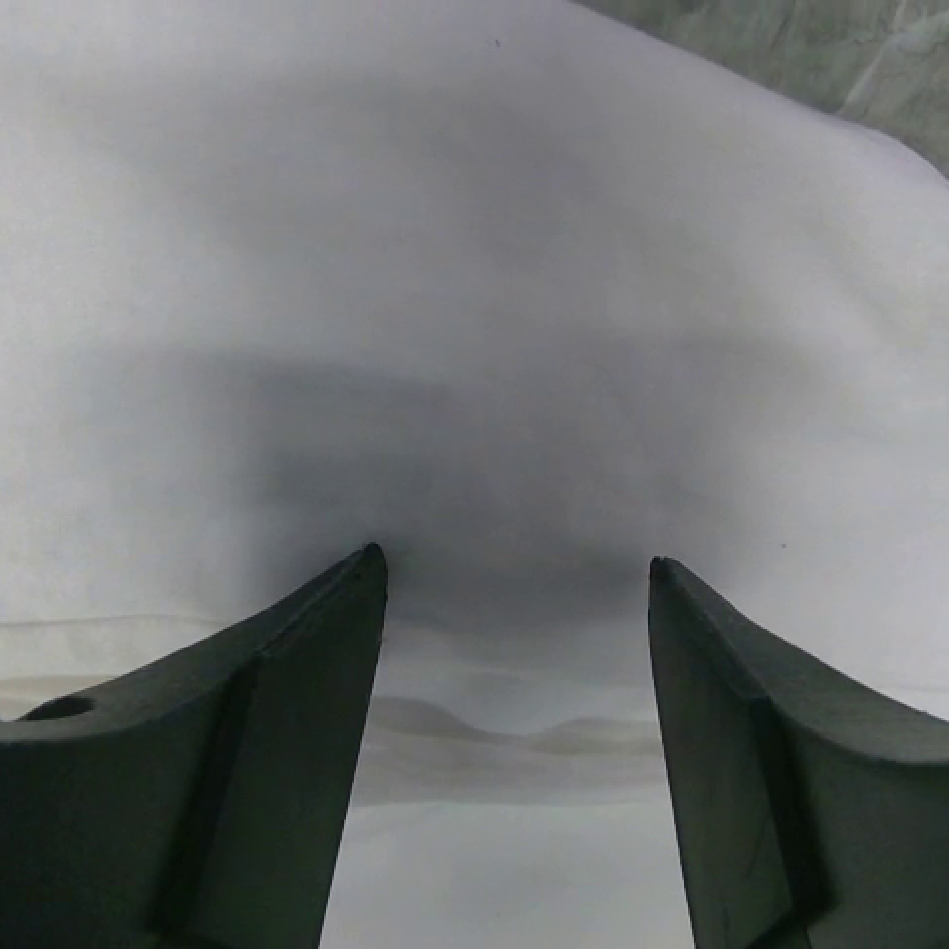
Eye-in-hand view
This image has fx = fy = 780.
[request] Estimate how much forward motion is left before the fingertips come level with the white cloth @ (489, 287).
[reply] about 3.4 cm
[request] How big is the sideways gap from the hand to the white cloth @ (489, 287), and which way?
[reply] left by 0.5 cm
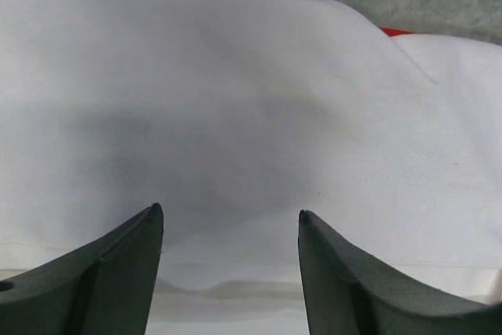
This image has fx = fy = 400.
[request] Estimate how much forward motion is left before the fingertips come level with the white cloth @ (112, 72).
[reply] about 3.2 cm
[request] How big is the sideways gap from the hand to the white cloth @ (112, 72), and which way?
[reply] left by 4.1 cm
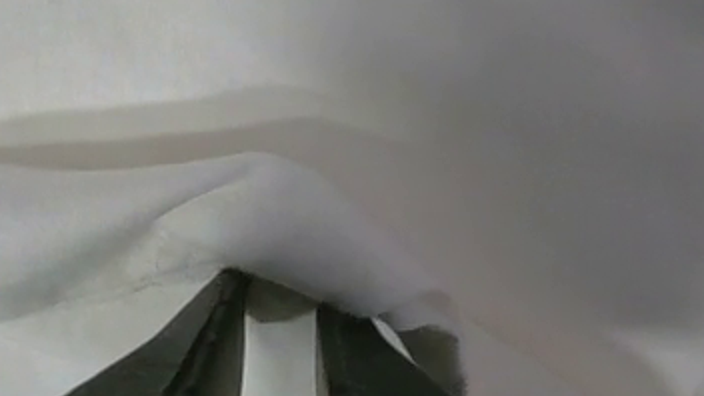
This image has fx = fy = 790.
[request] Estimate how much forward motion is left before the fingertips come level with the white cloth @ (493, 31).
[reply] about 1.3 cm
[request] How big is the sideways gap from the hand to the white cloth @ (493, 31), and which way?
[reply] right by 3.3 cm
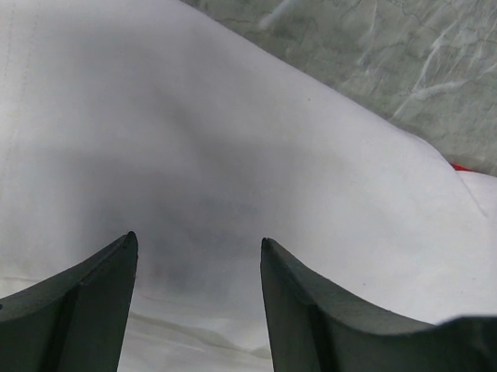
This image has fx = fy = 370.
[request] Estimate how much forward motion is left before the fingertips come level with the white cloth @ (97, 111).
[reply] about 3.3 cm
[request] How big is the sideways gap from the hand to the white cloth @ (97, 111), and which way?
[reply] left by 3.9 cm
